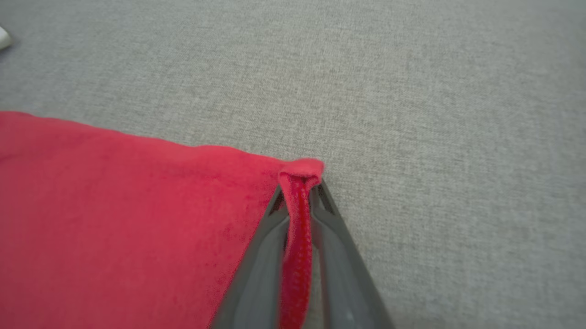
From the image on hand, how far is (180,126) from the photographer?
11.6 centimetres

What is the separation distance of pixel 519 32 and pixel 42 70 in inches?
12.69

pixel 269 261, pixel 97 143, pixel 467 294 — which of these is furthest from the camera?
pixel 97 143

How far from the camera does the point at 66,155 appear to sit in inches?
4.04

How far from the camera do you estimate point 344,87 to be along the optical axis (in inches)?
4.87

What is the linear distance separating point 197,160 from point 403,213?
9.3 centimetres

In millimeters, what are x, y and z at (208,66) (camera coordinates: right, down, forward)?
(-49, -57, 132)

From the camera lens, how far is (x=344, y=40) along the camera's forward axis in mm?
140

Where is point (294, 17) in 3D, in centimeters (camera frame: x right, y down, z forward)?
(0.2, -9.9, 15.2)

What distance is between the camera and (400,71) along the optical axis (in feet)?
0.421

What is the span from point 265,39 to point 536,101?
16.1 centimetres

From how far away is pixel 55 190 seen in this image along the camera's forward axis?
96mm

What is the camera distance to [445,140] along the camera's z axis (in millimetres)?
109

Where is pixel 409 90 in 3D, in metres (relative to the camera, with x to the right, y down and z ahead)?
(0.065, -0.039, 0.122)

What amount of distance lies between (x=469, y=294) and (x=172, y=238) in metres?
0.118

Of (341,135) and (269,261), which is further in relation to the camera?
(341,135)

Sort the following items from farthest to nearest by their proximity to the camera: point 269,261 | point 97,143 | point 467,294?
point 97,143 → point 467,294 → point 269,261

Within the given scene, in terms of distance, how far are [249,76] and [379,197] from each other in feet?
0.311

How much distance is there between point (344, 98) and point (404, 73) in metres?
0.040

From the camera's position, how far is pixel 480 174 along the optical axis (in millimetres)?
102

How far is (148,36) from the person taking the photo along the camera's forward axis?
0.146 m

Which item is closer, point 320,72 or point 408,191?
point 408,191
